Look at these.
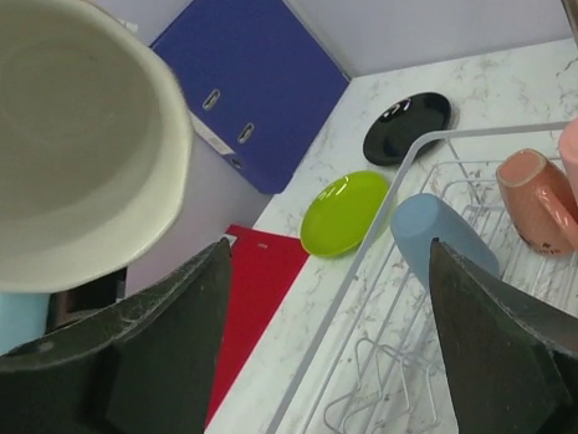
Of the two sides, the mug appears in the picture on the right.
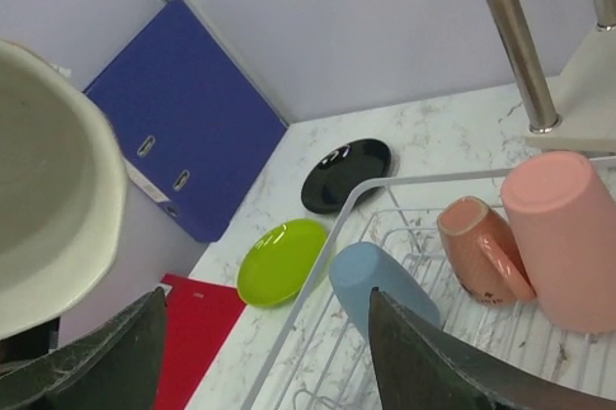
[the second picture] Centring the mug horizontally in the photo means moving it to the left.
